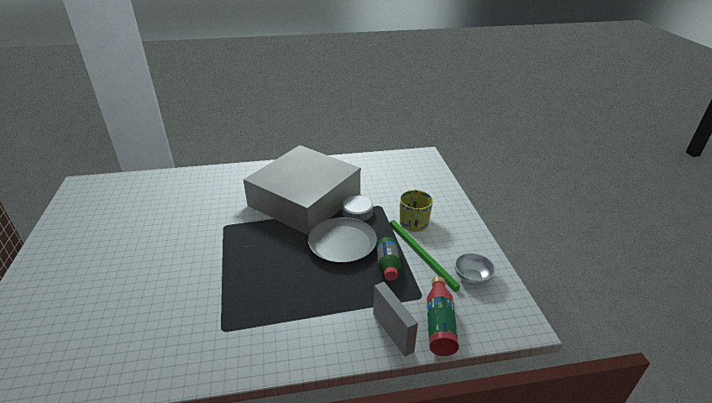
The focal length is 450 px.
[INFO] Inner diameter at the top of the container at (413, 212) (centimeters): 8
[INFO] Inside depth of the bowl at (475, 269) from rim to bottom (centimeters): 3
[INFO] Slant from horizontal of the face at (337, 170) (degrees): 0
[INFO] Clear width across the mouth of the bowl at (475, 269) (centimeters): 9
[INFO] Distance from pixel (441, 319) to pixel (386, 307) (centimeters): 11
